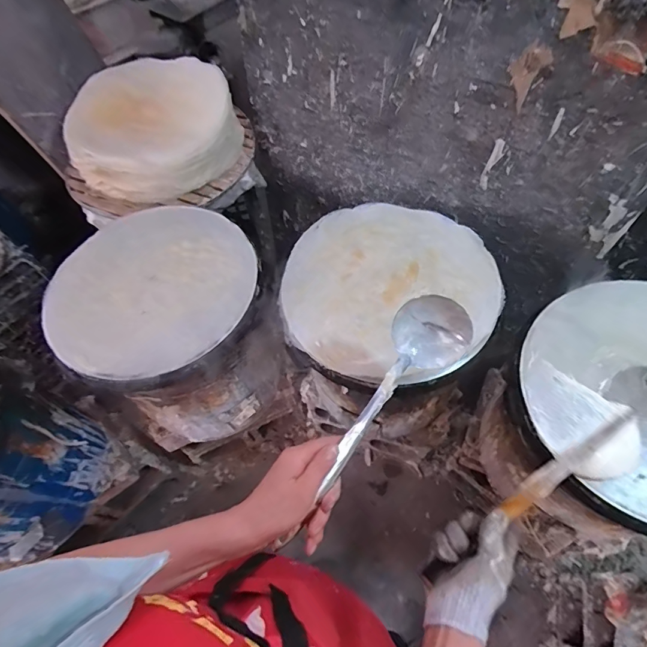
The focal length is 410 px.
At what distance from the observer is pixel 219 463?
1537 millimetres

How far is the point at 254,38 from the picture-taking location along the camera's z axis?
0.904 m

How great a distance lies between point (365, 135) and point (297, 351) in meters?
0.524

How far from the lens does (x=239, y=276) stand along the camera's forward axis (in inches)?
30.10

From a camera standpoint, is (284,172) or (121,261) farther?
(284,172)

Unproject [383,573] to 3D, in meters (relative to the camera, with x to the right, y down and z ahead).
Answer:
(0.191, 0.803, 1.332)

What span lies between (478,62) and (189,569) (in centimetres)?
83.0

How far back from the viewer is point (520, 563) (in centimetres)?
134.9

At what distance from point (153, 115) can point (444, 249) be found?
861 mm

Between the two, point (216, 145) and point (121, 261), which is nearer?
point (121, 261)

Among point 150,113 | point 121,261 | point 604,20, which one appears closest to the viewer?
point 604,20

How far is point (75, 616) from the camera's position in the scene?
23.8 centimetres

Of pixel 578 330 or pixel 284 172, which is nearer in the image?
pixel 578 330

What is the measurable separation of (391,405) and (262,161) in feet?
2.440

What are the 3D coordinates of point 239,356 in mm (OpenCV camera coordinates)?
(-163, 65, 807)

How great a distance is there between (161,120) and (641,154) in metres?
1.092

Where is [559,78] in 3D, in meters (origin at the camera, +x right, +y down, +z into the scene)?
(0.367, -0.381, 0.645)

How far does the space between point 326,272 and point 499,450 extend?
0.511 meters

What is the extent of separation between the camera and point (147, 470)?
1.286 meters

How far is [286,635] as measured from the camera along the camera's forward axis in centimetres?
44.7

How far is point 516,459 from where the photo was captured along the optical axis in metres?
0.791

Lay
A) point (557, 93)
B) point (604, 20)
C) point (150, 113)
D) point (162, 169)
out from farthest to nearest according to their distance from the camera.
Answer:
point (150, 113) → point (162, 169) → point (557, 93) → point (604, 20)

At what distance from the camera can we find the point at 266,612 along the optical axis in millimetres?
472
